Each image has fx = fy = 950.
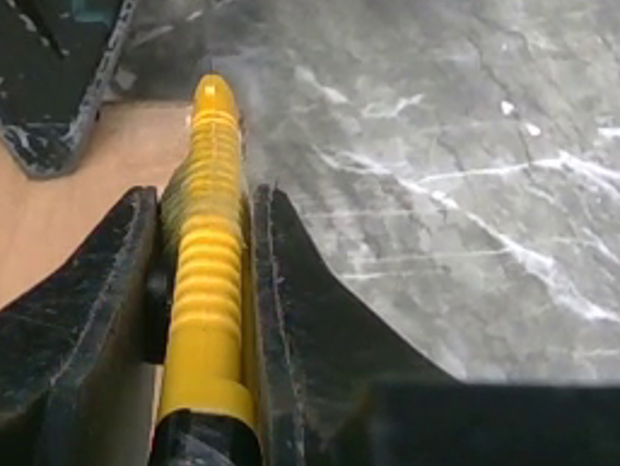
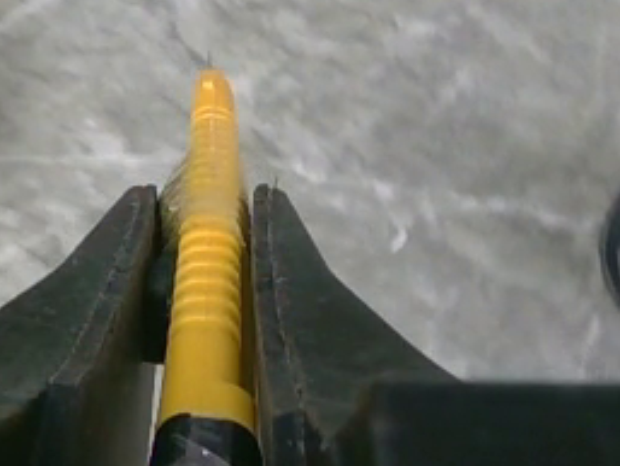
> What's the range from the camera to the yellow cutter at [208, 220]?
13.4 cm
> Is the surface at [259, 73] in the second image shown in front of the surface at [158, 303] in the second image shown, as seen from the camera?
No
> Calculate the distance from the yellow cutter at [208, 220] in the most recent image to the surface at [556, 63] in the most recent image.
29.2 cm
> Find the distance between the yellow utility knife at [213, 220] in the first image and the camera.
13.4 cm
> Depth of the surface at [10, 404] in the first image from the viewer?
6.9 cm
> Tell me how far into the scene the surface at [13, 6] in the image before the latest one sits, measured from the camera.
19.2 cm
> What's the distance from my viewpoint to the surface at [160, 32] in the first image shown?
28.9 cm
